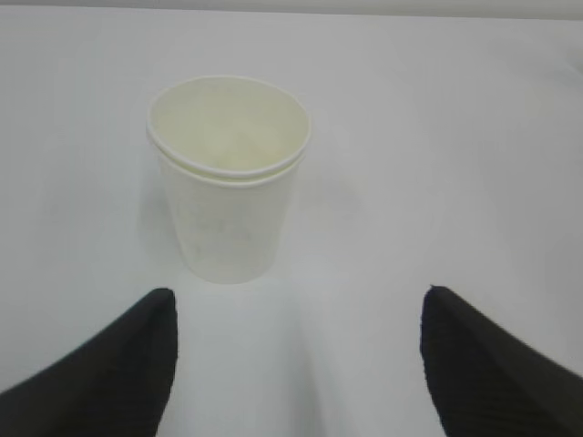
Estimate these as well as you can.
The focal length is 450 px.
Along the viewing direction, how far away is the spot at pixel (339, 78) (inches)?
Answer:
16.5 in
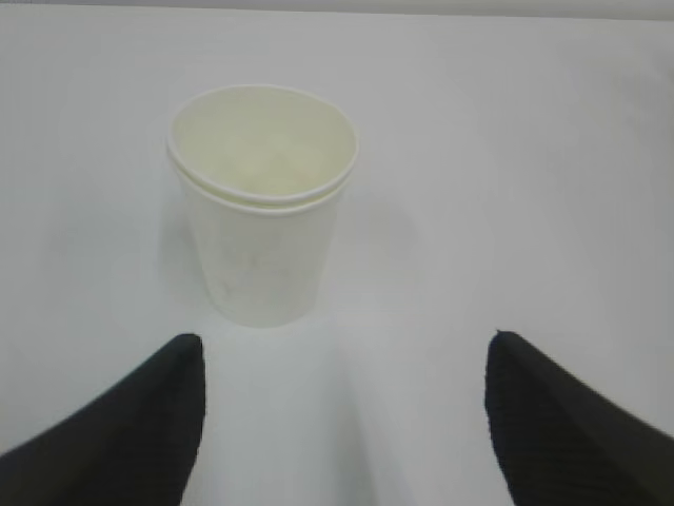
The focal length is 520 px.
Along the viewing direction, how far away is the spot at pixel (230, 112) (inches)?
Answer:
8.7 in
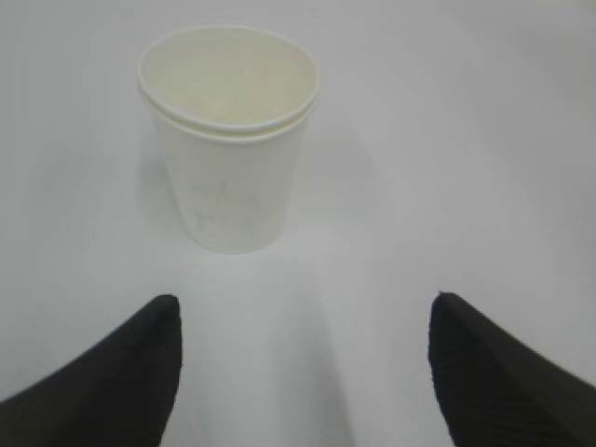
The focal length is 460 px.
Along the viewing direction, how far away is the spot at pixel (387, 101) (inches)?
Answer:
13.2 in
